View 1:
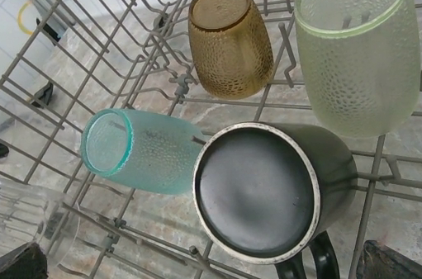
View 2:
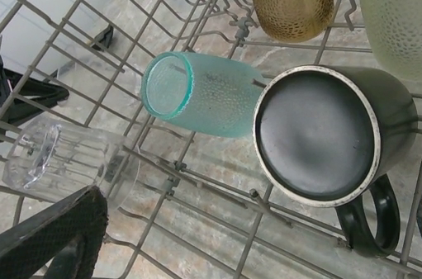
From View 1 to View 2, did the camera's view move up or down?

down

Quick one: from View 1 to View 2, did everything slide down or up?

up

